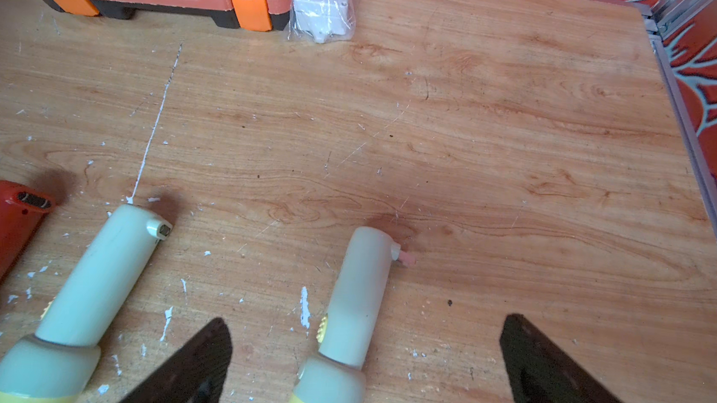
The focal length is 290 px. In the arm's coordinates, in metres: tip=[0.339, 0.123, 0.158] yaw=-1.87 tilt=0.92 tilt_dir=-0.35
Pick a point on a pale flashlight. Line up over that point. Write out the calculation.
Pale flashlight: at (357, 294)
Going straight down, the gripper lands at: (357, 324)
Gap right in the picture ≈ 0.000 m
Gap up in the picture ≈ 0.018 m
Picture right, in the arm's axes = (cos(yaw), sin(yaw)) = (cos(-1.87), sin(-1.87)) = (-0.295, -0.956)
Picture up, in the arm's axes = (-sin(yaw), cos(yaw)) = (0.956, -0.295)
Move = gap right × picture right + gap up × picture up = 0.000 × (-0.295, -0.956) + 0.018 × (0.956, -0.295) = (0.017, -0.005) m
New position = tip + move = (0.339, 0.123) + (0.017, -0.005) = (0.356, 0.118) m
Length of the move = √(0.017² + (-0.005)²) = 0.018 m
Lined up already (within 0.02 m)? 0.018 < 0.02, so yes
